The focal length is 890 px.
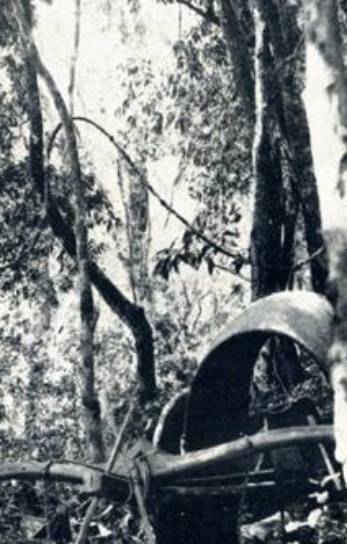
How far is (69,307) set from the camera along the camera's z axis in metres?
25.6

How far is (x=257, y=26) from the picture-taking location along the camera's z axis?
10011 mm

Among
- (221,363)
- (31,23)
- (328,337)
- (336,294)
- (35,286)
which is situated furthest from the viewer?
(35,286)

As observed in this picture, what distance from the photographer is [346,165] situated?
464 cm

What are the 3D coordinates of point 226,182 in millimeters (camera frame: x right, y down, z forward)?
(926, -1573, 15600)

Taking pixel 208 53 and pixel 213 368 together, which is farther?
pixel 208 53

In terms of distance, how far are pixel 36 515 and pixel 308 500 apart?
5078 millimetres

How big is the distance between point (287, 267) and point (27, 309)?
1536 centimetres

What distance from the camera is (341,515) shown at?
271 inches

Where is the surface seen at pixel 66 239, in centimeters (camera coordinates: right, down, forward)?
(-165, -50, 1363)

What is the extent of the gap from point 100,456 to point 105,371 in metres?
14.0

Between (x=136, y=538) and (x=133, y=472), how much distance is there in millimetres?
2941

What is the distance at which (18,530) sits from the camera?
425 inches

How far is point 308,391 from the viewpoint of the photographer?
9.69 meters

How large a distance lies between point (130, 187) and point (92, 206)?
503 centimetres

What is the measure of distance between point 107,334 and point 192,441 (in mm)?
18689

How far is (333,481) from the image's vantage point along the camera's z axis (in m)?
6.34

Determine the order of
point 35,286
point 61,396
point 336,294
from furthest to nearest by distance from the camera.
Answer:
1. point 61,396
2. point 35,286
3. point 336,294

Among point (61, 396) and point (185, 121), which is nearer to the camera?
point (185, 121)

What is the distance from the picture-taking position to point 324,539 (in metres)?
6.73

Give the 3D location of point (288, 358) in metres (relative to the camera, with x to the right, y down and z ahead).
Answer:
(1.29, 0.97, 10.16)

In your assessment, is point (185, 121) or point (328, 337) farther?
point (185, 121)

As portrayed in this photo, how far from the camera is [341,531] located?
22.0ft
